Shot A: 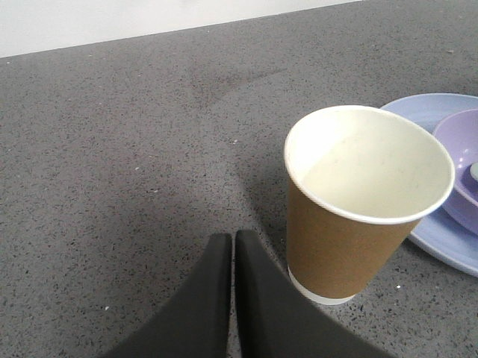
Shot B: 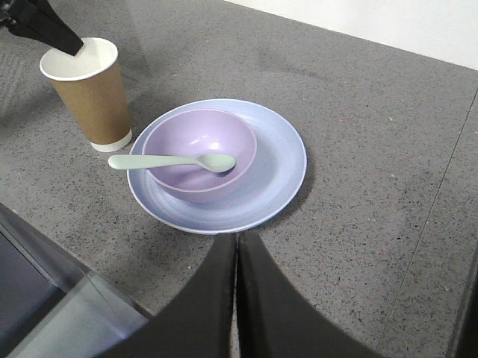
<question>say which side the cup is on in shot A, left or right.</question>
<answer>Right</answer>
